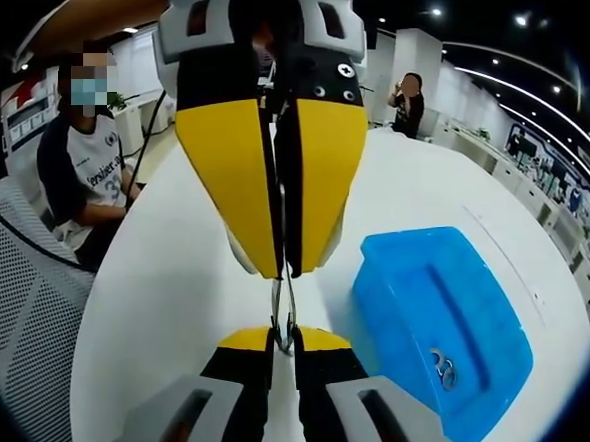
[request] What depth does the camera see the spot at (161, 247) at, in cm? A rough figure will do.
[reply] About 18 centimetres.
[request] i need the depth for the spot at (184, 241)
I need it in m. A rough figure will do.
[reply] About 0.19 metres.
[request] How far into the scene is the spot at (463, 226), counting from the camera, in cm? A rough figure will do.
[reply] About 27 centimetres.
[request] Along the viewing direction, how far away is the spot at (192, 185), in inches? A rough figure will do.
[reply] About 11 inches.
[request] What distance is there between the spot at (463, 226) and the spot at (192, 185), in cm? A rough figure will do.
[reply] About 43 centimetres.
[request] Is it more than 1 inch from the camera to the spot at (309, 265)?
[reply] Yes.
